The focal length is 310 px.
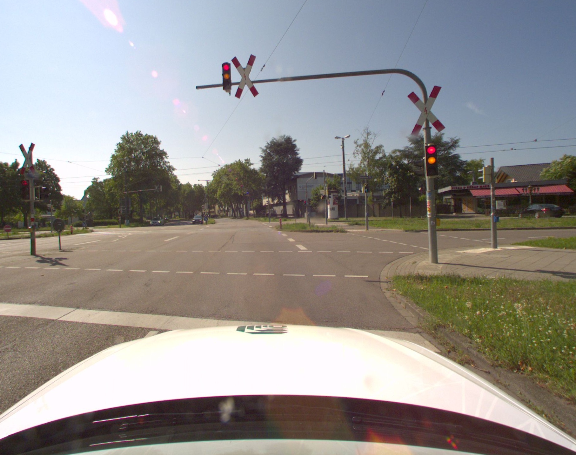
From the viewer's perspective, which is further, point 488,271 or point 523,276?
point 488,271

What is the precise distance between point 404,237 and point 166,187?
51607 mm

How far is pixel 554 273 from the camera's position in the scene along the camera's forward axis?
734 cm

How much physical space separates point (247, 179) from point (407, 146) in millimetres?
36518

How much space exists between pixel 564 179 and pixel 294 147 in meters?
41.9

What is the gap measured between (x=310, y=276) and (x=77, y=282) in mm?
5260

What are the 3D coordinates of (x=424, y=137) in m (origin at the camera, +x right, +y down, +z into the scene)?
(31.49, -20.98, 74.44)

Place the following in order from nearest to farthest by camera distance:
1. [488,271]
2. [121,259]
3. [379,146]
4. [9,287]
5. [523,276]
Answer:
[9,287] < [523,276] < [488,271] < [121,259] < [379,146]

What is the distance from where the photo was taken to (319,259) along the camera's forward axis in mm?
9559

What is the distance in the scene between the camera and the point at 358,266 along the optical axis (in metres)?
8.49

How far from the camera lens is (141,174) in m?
53.0

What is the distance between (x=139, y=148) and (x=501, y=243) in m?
59.0

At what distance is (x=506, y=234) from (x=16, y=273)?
63.9 feet

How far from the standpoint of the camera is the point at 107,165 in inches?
2186

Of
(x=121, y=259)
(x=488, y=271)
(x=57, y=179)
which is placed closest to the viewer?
(x=488, y=271)

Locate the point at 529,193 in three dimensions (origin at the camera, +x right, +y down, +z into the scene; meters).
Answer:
(28.41, -4.06, 39.51)

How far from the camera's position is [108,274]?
7456 millimetres

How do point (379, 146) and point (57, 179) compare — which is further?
point (57, 179)

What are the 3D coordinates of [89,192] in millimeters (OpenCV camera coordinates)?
(-51322, -8731, 74417)

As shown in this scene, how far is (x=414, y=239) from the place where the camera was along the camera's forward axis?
1516cm

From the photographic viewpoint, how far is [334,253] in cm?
1068

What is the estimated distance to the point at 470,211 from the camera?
45.2 meters

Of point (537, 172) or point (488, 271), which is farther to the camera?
point (537, 172)
